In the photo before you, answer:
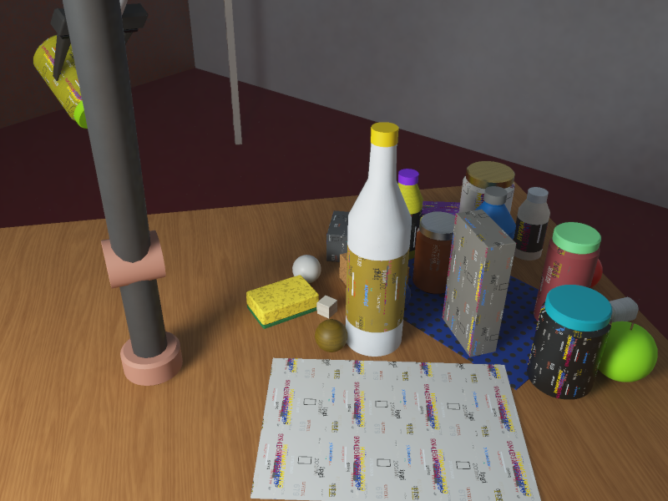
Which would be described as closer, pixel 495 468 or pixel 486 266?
pixel 495 468

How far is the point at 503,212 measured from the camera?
0.89 metres

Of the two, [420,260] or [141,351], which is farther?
[420,260]

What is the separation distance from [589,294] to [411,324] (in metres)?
0.24

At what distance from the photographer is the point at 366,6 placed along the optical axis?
3.60 m

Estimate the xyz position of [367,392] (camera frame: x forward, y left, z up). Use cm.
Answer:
(79.5, -4.1, -17.2)

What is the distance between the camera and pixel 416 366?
833mm

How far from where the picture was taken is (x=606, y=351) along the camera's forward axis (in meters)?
0.79

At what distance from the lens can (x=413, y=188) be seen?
3.224ft

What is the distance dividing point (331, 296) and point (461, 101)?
2.75 m

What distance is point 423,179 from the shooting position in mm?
3266

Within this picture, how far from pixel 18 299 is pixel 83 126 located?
12.12 inches

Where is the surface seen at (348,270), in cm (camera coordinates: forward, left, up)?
(80.9, -1.8, -2.5)

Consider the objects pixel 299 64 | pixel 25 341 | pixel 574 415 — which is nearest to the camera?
pixel 574 415

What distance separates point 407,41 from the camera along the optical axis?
138.93 inches

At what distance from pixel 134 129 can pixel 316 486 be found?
0.40 meters

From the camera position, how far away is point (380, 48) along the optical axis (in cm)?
365.7
